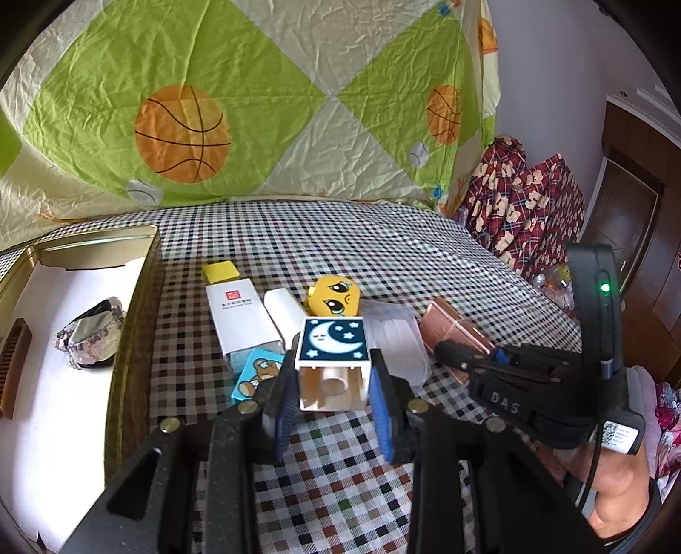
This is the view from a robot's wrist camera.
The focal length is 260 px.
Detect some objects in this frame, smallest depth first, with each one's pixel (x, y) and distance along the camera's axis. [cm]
white cardboard box: [242, 323], 17.0 cm
clear plastic container: [393, 329], 20.4 cm
yellow emoji toy: [331, 296], 20.8 cm
yellow block: [224, 271], 21.8 cm
red floral fabric: [525, 217], 65.0 cm

